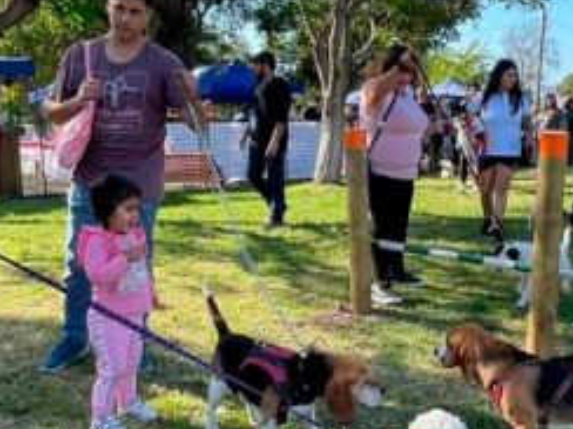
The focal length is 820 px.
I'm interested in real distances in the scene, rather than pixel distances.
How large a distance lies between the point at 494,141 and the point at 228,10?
2409 centimetres

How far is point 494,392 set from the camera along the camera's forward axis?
3322 millimetres

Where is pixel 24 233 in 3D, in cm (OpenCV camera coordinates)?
(-306, 22, 997)

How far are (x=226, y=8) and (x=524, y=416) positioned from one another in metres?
28.0

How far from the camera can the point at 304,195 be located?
530 inches

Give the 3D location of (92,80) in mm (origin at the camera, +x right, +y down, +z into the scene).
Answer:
(-897, -631, 3921)

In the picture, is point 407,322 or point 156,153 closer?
point 156,153

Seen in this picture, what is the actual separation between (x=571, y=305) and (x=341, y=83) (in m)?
10.4

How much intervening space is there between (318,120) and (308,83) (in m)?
16.2

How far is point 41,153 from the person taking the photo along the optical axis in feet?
49.7

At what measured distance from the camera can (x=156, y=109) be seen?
4.10 metres

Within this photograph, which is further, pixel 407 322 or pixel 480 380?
pixel 407 322

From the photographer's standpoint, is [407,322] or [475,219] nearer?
[407,322]

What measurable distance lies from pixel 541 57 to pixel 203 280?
34.5 m

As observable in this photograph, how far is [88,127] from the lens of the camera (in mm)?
3969

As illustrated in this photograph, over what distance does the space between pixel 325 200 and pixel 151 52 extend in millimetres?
8618

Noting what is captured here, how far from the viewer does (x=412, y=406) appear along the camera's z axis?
13.4 feet

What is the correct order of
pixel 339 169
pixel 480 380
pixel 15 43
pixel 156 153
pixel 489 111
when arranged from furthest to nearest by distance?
pixel 15 43 → pixel 339 169 → pixel 489 111 → pixel 156 153 → pixel 480 380

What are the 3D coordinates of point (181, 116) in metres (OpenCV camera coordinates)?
(-0.52, -0.51, 4.23)

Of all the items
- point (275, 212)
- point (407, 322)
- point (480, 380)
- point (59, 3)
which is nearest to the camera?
point (480, 380)

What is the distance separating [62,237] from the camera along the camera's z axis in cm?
945

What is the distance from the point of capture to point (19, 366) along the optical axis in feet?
15.6

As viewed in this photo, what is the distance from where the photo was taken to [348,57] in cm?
1651
